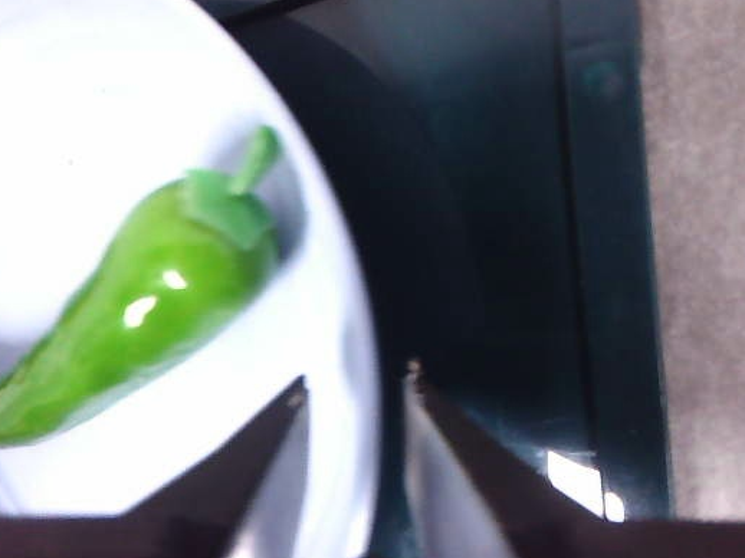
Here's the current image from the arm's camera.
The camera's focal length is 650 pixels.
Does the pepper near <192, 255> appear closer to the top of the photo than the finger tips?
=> Yes.
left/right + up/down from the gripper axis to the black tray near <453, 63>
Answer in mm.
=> Move the gripper 18 mm to the right and 63 mm up.
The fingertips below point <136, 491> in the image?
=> No.
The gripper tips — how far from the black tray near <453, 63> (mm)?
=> 72 mm away.
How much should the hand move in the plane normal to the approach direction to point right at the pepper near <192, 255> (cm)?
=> To center the pepper near <192, 255> on the tool axis, the gripper moves 3.3 cm to the left and 2.9 cm up.
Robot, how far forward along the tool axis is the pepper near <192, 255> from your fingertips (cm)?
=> Around 1.3 cm to go.
